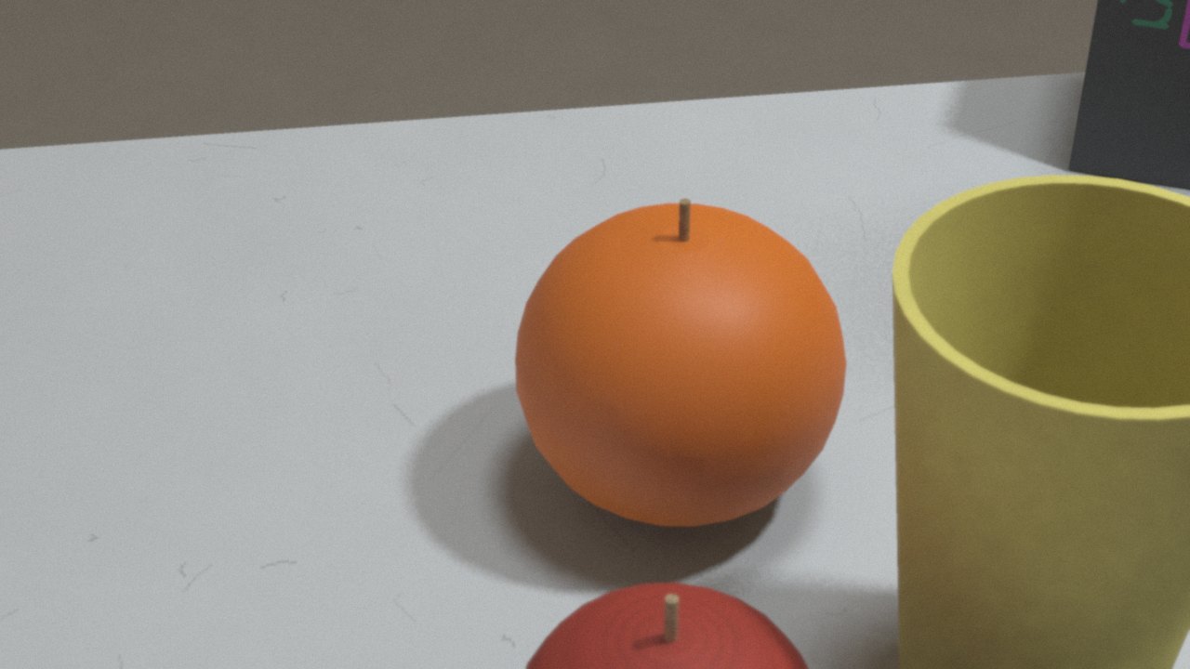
Input: The spot at pixel (1051,478) — depth?
Output: 34.6 centimeters.
Input: For this image, determine the depth of the spot at pixel (60,51).
Output: 224.0 centimeters.
Input: I want the one farther from the camera, the spot at pixel (1183,584) or the spot at pixel (594,456).
Output: The spot at pixel (594,456).
